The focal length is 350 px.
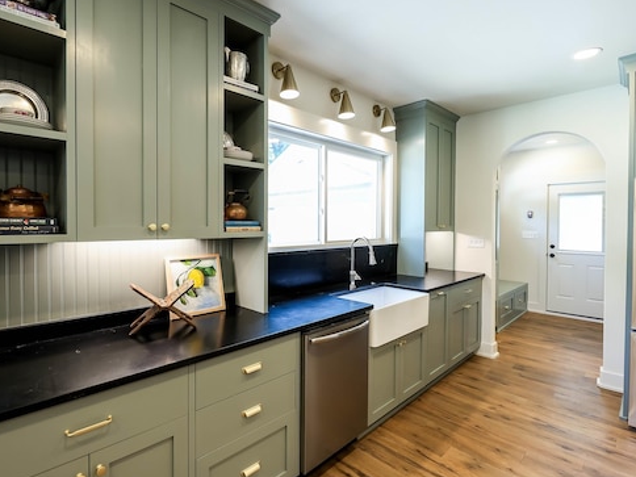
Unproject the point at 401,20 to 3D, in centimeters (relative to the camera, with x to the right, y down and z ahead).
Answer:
(47, -127, 206)

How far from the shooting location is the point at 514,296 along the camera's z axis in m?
5.35

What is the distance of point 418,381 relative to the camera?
9.25 ft

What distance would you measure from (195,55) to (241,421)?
1705mm

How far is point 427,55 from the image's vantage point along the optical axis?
2.52 meters

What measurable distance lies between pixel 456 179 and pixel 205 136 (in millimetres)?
3114

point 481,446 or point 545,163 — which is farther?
point 545,163

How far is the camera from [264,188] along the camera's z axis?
1953 mm

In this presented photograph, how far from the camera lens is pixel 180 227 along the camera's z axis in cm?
157

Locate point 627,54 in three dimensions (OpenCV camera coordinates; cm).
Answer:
(209, -127, 262)

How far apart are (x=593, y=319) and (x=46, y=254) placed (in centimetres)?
651

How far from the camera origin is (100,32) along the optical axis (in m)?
1.29

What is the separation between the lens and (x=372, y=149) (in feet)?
11.0

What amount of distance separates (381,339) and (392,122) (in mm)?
1933

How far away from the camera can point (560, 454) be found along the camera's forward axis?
2306mm

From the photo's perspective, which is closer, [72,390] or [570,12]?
[72,390]

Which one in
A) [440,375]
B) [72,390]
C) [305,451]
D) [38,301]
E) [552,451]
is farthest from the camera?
[440,375]

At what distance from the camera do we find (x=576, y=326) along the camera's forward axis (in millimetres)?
5096

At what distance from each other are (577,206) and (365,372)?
5.01 m

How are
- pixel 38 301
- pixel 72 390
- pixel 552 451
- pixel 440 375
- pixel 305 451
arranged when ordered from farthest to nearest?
pixel 440 375 → pixel 552 451 → pixel 305 451 → pixel 38 301 → pixel 72 390

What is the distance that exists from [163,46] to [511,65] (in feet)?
8.17

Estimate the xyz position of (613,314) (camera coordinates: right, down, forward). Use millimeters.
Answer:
(2402, 627, 3174)

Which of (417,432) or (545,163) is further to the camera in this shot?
(545,163)
